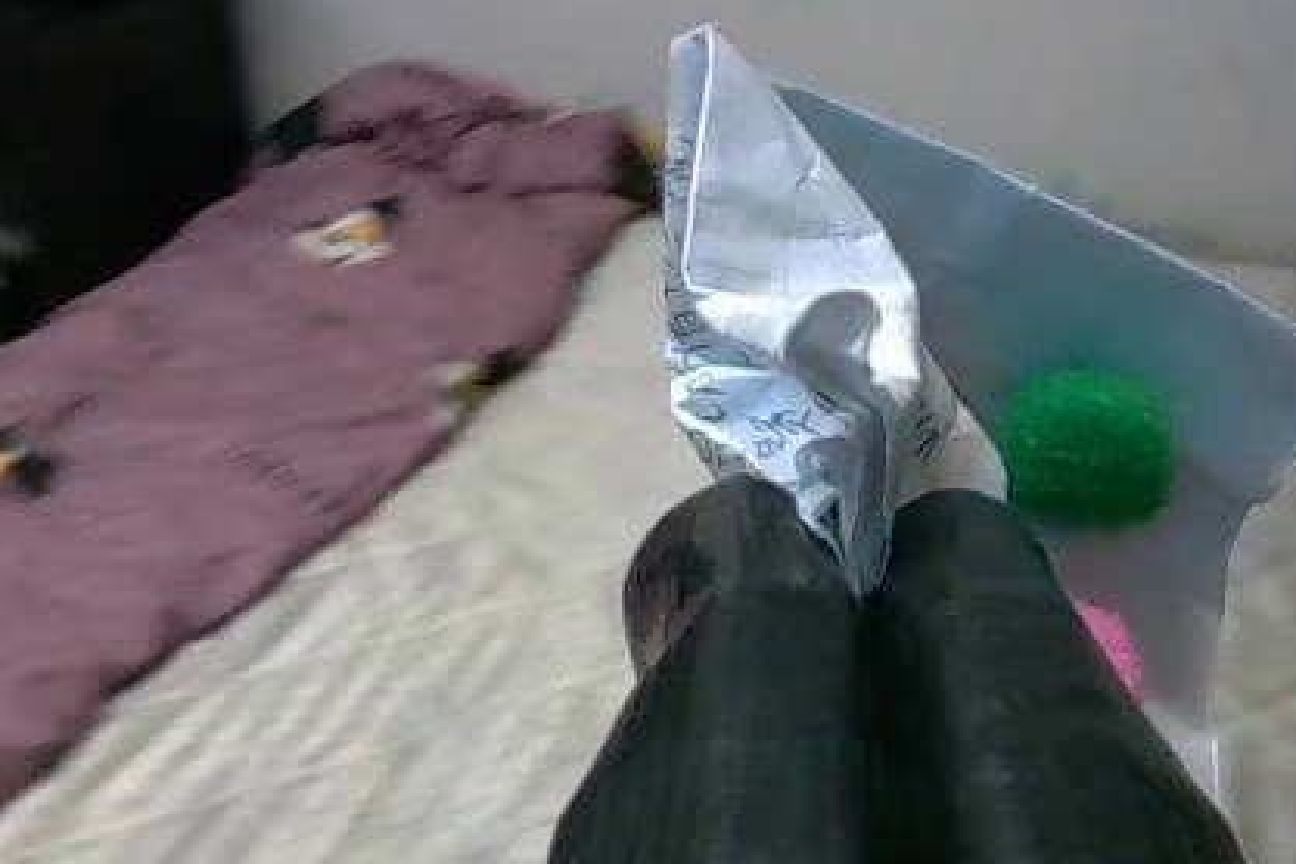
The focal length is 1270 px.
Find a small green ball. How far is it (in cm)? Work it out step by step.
Position in the image: (1089, 442)
Edges: (1086, 368), (1086, 529)
Size in pixels = 529 − 368 = 161 px
Physical size ≈ 1.8 cm
Depth = focal length × physical size ÷ size in pixels = 1270 × 1.8 ÷ 161 = 14.2 cm
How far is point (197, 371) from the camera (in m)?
0.98
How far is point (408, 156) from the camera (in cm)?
131.1
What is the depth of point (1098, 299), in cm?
13.3
